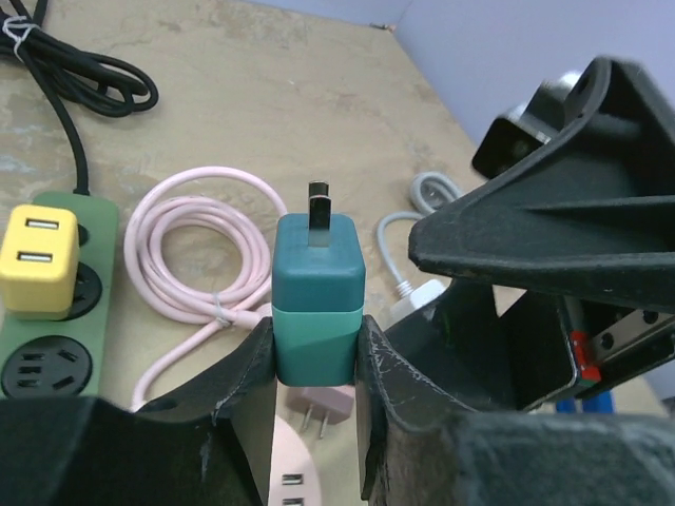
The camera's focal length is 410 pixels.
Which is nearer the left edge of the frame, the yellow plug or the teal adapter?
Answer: the yellow plug
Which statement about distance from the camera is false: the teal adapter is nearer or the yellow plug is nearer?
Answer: the yellow plug is nearer
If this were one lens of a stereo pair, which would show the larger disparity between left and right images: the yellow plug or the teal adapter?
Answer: the teal adapter
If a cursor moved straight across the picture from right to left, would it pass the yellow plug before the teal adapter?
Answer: no
